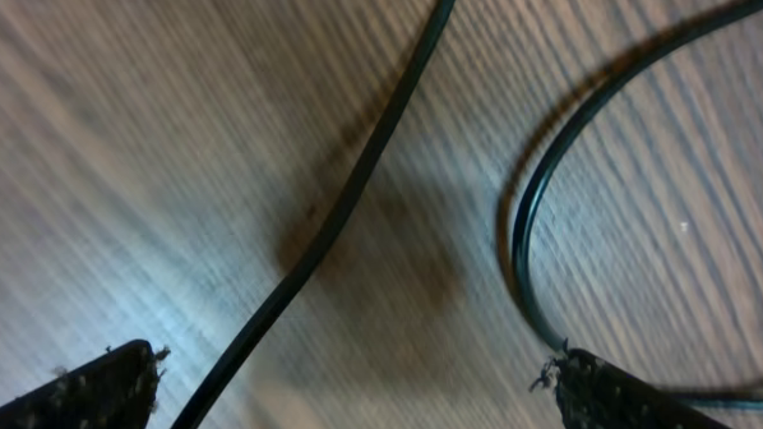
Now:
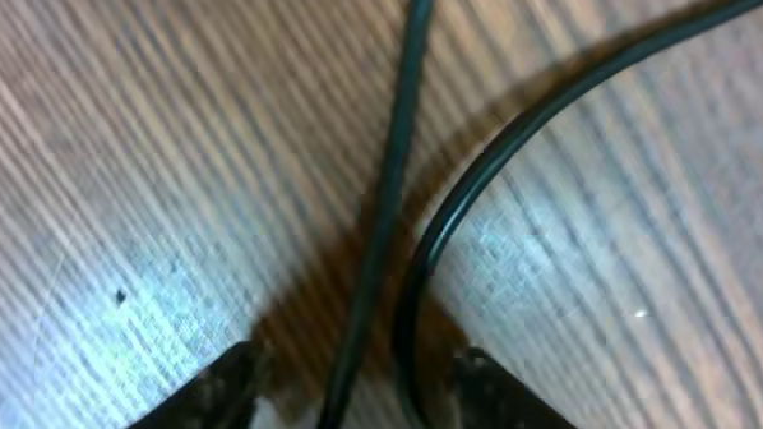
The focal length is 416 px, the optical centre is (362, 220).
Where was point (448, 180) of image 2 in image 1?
[552, 127]
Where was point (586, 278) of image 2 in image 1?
[646, 199]
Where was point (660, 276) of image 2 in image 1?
[699, 198]
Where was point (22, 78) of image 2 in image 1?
[250, 50]
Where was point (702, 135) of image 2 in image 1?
[733, 96]
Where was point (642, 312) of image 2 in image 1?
[685, 223]
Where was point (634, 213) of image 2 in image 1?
[682, 152]
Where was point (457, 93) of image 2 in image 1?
[561, 65]
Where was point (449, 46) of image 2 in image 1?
[557, 31]
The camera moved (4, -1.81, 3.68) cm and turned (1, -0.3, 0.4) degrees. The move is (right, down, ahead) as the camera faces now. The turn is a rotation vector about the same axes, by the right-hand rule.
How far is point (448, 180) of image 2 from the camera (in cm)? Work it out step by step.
Same point in image 1: (552, 127)
Lens distortion: small
With the camera's turn undone = (552, 127) rotated by (-1, 0.3, -0.4) degrees = (553, 133)
Parallax in x = 553 - 448 = 105 px
Pixels from centre = 553 - 362 = 191 px
Depth = (focal length * move right - pixels from centre * move ahead) / parallax = (416 * 4 - 191 * 3.68) / 105 = (1664 - 702.88) / 105 = 961.12 / 105 = 9.2 cm
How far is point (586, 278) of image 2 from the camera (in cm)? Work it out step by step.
Same point in image 1: (646, 199)
Lens distortion: small
With the camera's turn undone = (646, 199) rotated by (-1, 0.3, -0.4) degrees = (649, 204)
Parallax in y = 204 - 278 = -74 px
Pixels from centre = 204 - 220 = -16 px
Depth = (focal length * move down - pixels from centre * move ahead) / parallax = (416 * (-1.81) - (-16) * 3.68) / (-74) = (-752.96 - (-58.88)) / (-74) = -694.08 / (-74) = 9.4 cm
